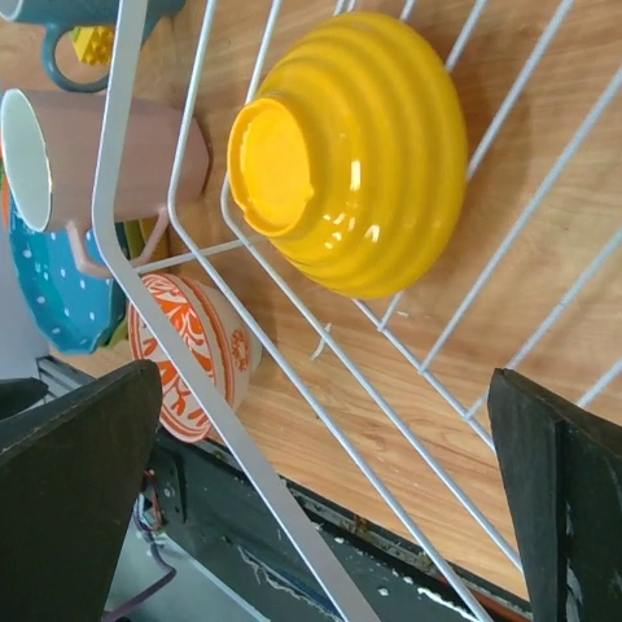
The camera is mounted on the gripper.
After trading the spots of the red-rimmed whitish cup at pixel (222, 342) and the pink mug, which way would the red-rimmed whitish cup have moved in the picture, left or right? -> left
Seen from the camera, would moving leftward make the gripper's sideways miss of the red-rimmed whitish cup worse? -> no
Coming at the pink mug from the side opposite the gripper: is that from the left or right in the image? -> left
